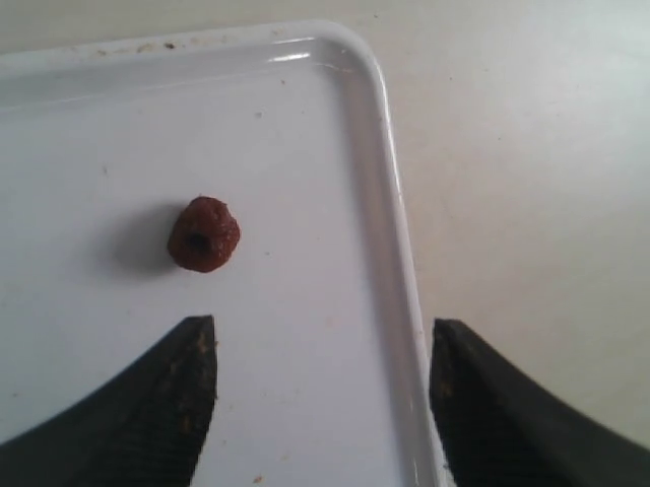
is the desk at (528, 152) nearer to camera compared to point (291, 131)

no

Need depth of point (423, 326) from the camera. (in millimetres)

252 millimetres

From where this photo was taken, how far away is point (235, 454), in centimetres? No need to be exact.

21 centimetres

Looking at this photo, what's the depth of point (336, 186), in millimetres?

220 millimetres

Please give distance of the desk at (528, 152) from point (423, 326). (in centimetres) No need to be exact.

11 centimetres

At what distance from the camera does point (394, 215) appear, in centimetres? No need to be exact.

23 centimetres

